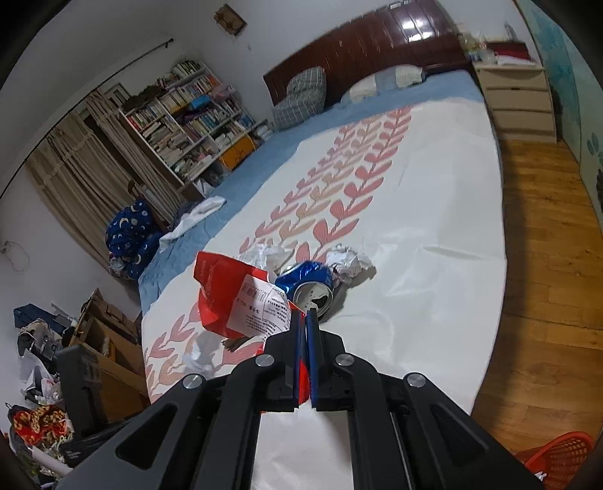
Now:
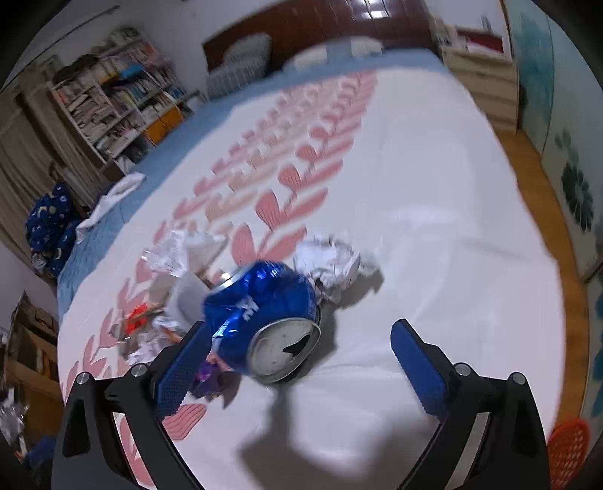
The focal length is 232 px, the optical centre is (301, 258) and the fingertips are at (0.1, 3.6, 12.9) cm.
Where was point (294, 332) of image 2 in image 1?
[317, 291]
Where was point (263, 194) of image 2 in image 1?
[319, 221]
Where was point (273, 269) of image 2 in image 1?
[315, 265]
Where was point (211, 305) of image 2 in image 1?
[280, 283]
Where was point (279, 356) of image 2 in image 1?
[309, 303]
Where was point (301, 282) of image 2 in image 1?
[324, 268]
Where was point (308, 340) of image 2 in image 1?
[326, 299]
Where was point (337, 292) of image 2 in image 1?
[347, 277]
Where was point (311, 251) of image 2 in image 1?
[334, 254]
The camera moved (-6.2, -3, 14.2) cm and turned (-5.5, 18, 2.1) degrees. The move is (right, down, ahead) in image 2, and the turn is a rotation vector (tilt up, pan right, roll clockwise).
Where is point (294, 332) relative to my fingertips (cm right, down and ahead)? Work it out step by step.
Match in image 1: (317, 291)
Lens distortion: small
Corrected for the turn = (317, 291) rotated by (5.5, -18, -2.1) degrees = (244, 270)
Shift in y = 270 − 332 = -62 px
Pixels from centre = 270 − 258 = 12 px
Depth = (focal length × move down − pixels from centre × move ahead) ÷ shift = (232 × (-3) − 12 × 14.2) ÷ (-62) = (-696 − 170.4) ÷ (-62) = -866.4 ÷ (-62) = 14.0 cm
Right of the camera ≈ -0.5 cm
Down from the camera ≈ 4.6 cm
Offset = (right, down, depth) − fingertips = (-0.5, 4.6, 14.0) − (0.1, 3.6, 12.9) = (-0.6, 1.0, 1.1) cm
Between the fingers? maybe
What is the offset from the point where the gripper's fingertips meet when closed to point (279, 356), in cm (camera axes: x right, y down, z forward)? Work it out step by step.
Match in image 1: (309, 303)
Lens distortion: small
Corrected for the turn = (309, 303) rotated by (5.5, -18, -2.1) degrees = (236, 282)
Shift in y = 282 − 356 = -74 px
Pixels from centre = 282 − 258 = 24 px
Depth = (focal length × move down − pixels from centre × move ahead) ÷ shift = (232 × (-3) − 24 × 14.2) ÷ (-74) = (-696 − 340.8) ÷ (-74) = -1036.8 ÷ (-74) = 14.0 cm
Right of the camera ≈ -1.4 cm
Down from the camera ≈ 6.4 cm
Offset = (right, down, depth) − fingertips = (-1.4, 6.4, 14.0) − (0.1, 3.6, 12.9) = (-1.5, 2.8, 1.1) cm
Between the fingers? no
